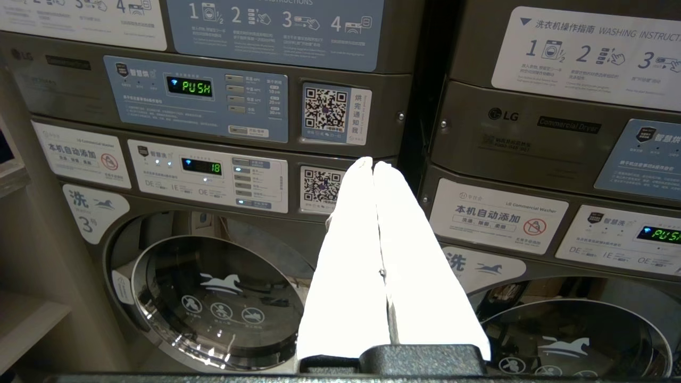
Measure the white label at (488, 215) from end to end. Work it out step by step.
True span ≈ 19.2 cm
Edges: (433, 205), (556, 229)
Span in pixels = sqrt((556 - 433)^2 + (229 - 205)^2) = 125 px
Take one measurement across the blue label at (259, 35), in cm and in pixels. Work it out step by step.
True span ≈ 28.2 cm
Edges: (172, 35), (380, 35)
Span in pixels = 380 - 172 = 208 px
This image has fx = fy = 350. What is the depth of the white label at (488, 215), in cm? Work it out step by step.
Depth = focal length * true span / span in pixels = 350 * 19.2 / 125 = 53.8 cm
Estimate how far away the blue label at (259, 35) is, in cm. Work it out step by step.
Depth = focal length * true span / span in pixels = 350 * 28.2 / 208 = 47.5 cm
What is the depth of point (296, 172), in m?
0.58
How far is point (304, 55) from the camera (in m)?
0.47
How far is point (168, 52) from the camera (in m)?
0.50
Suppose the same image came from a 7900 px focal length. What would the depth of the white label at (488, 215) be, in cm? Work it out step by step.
Depth = focal length * true span / span in pixels = 7900 * 19.2 / 125 = 1213.4 cm
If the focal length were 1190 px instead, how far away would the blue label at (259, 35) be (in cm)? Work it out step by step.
Depth = focal length * true span / span in pixels = 1190 * 28.2 / 208 = 161.3 cm
